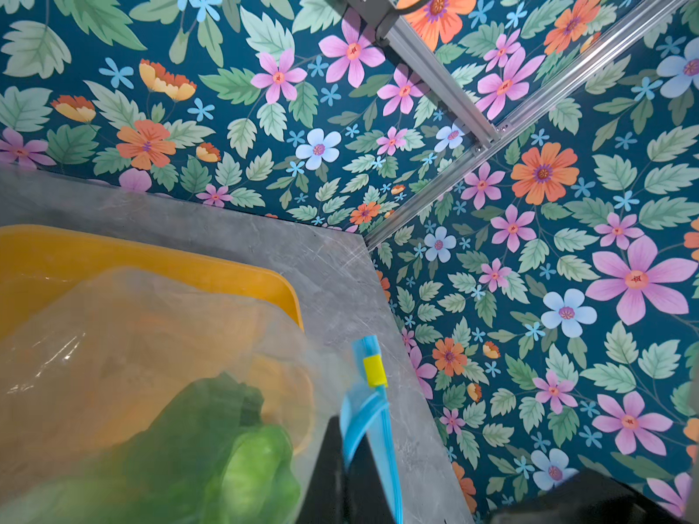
<question>how far away is the surface at (389, 262) from the surface at (302, 132)
Reply in plain English.</question>
<answer>The surface at (302, 132) and the surface at (389, 262) sit about 17.7 in from each other.</answer>
<question>how far away is the surface at (511, 87) from the surface at (691, 425)
Reply in plain English.</question>
<answer>The surface at (691, 425) and the surface at (511, 87) sit about 23.3 in from each other.</answer>
<question>how far away is the surface at (427, 181) from the surface at (455, 365)
Reply in plain English.</question>
<answer>The surface at (455, 365) and the surface at (427, 181) sit about 16.9 in from each other.</answer>
<question>which one closer to camera, the surface at (511, 87) or the surface at (389, 262)? Reply in plain English.</question>
<answer>Comparing the surface at (511, 87) and the surface at (389, 262), the smaller distance from the camera belongs to the surface at (511, 87).</answer>
<question>Find the depth of the surface at (455, 365). Reply in plain English.</question>
<answer>Looking through the camera, the surface at (455, 365) is about 27.8 in away.</answer>
<question>nearer the camera? the surface at (691, 425) or the surface at (427, 181)
Reply in plain English.</question>
<answer>Of the surface at (691, 425) and the surface at (427, 181), the lower depth value goes to the surface at (691, 425).</answer>
<question>How much distance separates the camera from the surface at (672, 455)? Reply in plain English.</question>
<answer>The surface at (672, 455) has a depth from the camera of 17.8 in.</answer>
<question>From this vantage point, how far off is the surface at (302, 132)? Reply in plain English.</question>
<answer>The camera is separated from the surface at (302, 132) by 19.7 in.</answer>
